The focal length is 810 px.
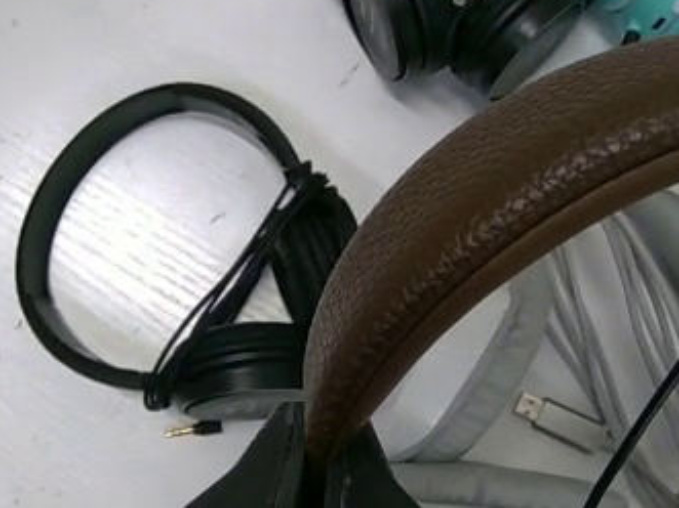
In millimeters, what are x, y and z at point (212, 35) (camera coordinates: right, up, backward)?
(-65, 111, -427)

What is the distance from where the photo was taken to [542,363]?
16.48 inches

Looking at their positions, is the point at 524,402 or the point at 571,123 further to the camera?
the point at 524,402

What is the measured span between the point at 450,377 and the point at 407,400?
0.77 inches

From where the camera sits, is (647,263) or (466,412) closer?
(466,412)

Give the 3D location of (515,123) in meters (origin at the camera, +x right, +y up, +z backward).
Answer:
(0.024, 0.017, -0.109)

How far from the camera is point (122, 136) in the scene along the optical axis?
0.408 m

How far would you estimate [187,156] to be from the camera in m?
0.416

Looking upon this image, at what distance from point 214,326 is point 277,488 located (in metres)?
0.258

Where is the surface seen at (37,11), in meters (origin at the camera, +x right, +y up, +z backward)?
(-0.151, 0.121, -0.421)

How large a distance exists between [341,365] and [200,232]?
0.311 meters

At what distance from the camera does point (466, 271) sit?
0.332ft

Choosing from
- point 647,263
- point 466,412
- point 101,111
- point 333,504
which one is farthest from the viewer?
point 101,111

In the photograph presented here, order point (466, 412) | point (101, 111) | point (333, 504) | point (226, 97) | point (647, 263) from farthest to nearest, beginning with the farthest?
point (101, 111) → point (226, 97) → point (647, 263) → point (466, 412) → point (333, 504)

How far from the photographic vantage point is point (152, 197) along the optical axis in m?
0.411

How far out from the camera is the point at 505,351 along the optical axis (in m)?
0.323

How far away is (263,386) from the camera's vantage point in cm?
34.0

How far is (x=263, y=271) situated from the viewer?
0.405 m

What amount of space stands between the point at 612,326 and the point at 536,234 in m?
0.342

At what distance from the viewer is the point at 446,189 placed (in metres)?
0.108

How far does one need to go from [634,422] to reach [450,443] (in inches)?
4.88

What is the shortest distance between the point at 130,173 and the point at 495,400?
0.705 feet

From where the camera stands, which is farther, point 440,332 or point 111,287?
point 111,287
